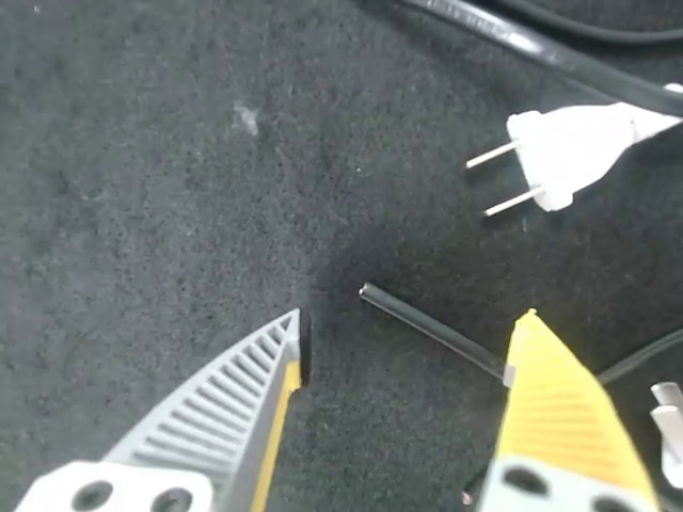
In camera coordinates, the point at (607, 126) has a depth of 111mm.
The straight-line distance between the point at (362, 178) and the point at (391, 54) is 31mm.
The point at (67, 77) appears at a camera distance of 123mm.
